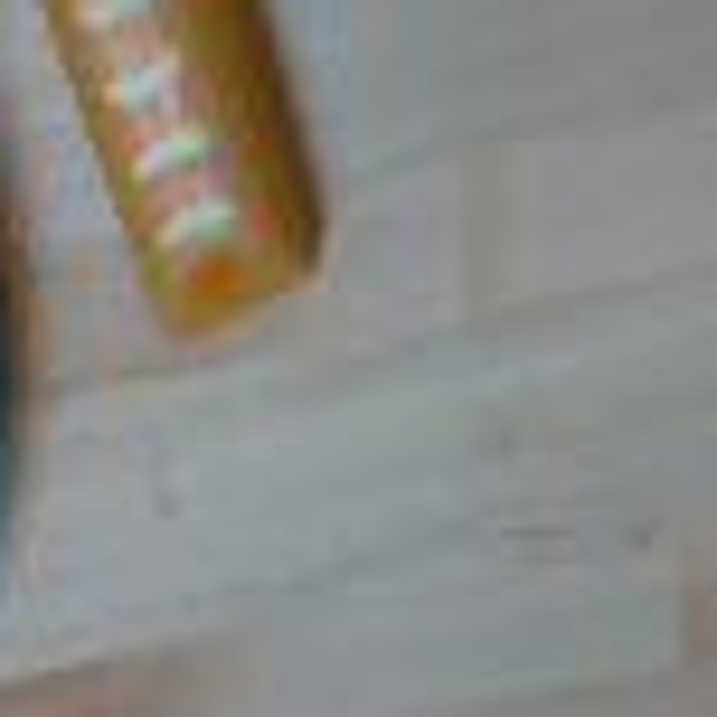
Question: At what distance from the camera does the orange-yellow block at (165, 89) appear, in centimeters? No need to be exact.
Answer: approx. 29 cm

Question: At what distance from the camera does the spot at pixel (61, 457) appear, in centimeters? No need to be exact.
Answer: approx. 35 cm

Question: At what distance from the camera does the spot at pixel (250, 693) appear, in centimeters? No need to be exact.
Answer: approx. 37 cm

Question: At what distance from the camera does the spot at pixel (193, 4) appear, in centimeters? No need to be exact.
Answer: approx. 29 cm

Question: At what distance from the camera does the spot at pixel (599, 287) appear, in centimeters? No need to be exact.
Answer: approx. 32 cm

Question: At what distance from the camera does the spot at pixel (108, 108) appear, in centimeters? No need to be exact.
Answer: approx. 29 cm

